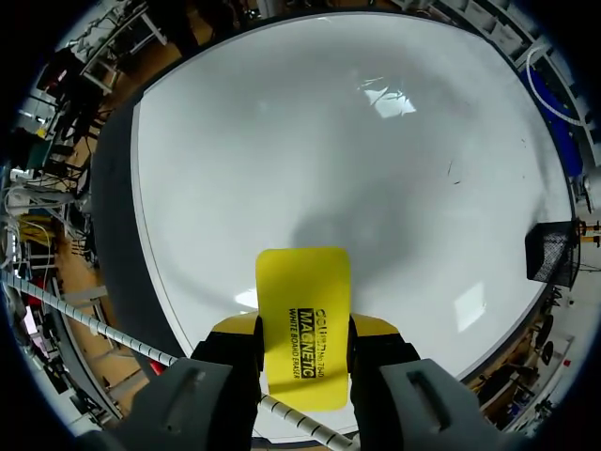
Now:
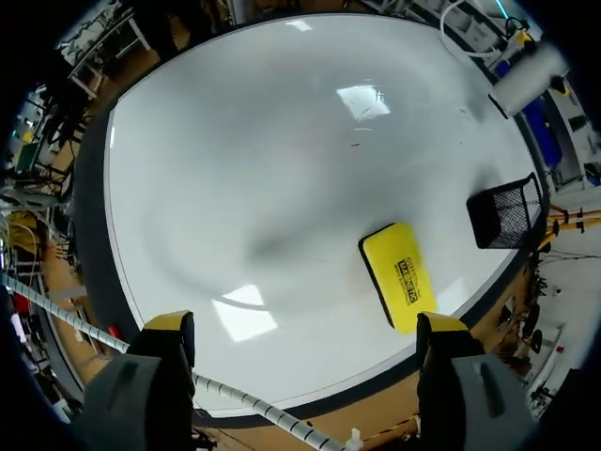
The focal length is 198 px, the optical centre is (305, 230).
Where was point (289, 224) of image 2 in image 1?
[400, 270]
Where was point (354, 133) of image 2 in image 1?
[455, 170]
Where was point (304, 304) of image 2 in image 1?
hidden
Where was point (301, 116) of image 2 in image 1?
[407, 142]
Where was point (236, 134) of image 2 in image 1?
[335, 155]
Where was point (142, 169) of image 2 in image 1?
[192, 186]
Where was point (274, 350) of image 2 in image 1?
hidden
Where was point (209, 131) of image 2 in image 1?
[295, 144]
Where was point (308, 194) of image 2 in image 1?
[419, 238]
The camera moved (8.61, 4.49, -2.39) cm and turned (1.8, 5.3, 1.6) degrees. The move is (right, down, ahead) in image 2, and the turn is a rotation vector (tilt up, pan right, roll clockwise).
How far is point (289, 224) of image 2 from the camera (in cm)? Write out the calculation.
Same point in image 1: (400, 270)
Lens distortion: too large to triangulate
Depth ≈ 18.9 cm
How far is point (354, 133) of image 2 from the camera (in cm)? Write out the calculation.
Same point in image 1: (455, 170)
Lens distortion: too large to triangulate
Depth ≈ 19.7 cm
